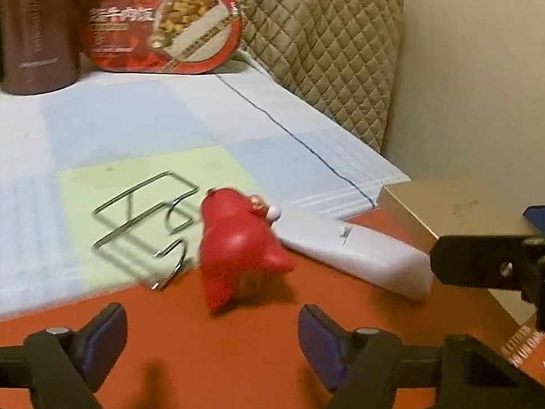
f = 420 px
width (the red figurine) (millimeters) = 43
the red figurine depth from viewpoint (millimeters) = 217
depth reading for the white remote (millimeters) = 251
